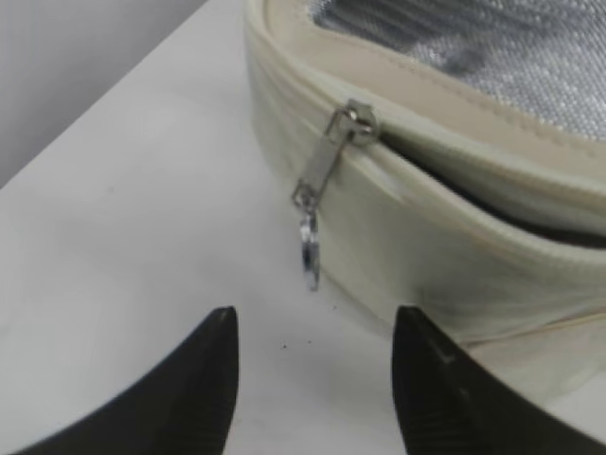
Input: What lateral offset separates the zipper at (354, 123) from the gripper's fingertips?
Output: Something like 0.9cm right.
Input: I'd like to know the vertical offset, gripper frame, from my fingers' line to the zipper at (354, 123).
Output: 5.4cm up in the wrist view.
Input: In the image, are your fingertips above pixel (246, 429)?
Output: Yes.
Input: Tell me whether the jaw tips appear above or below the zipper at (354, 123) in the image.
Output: In the image, the jaw tips are below the zipper at (354, 123).
